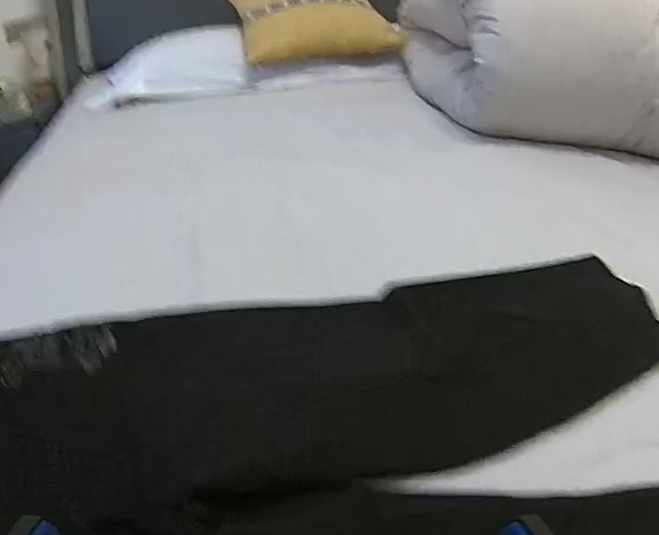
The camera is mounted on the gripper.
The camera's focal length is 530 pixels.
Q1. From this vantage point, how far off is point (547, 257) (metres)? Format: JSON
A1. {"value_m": 0.551}

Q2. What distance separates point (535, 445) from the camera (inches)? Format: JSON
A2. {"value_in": 13.2}

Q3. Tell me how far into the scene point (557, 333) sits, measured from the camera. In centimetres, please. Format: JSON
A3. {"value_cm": 43.1}

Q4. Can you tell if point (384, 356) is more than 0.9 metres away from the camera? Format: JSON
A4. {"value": false}

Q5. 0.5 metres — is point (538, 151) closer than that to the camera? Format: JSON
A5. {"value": false}

